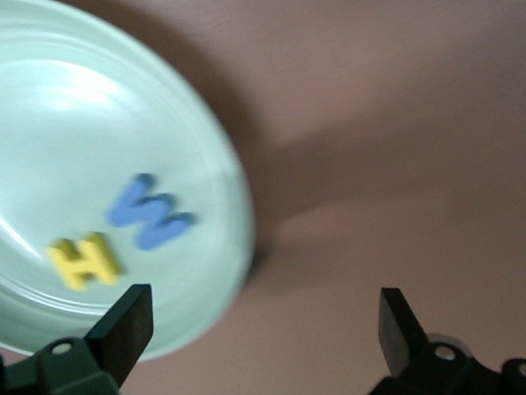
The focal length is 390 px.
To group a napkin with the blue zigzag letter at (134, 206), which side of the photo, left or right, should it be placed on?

Left.

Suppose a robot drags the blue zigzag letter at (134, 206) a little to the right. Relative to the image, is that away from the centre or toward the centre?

Toward the centre.

